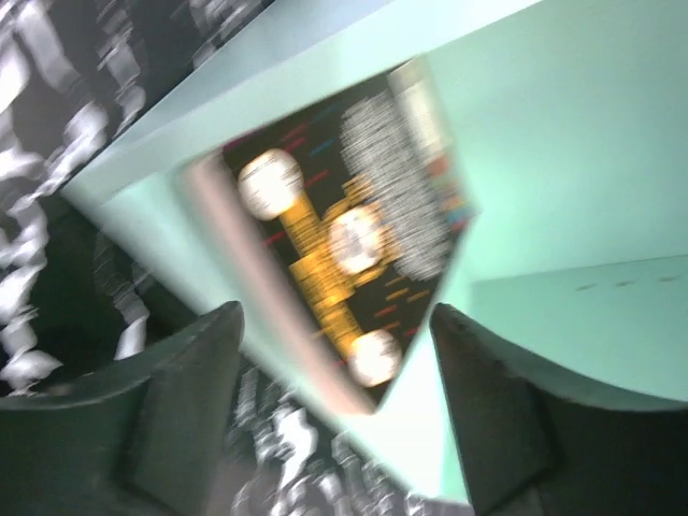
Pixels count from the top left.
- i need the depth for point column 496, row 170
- Approximately 35.4 centimeters.
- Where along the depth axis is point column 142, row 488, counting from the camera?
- Approximately 7.4 centimeters.
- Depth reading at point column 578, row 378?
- Approximately 8.4 centimeters.
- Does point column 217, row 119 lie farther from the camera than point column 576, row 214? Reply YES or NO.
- NO.
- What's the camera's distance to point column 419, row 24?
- Approximately 8.5 centimeters.
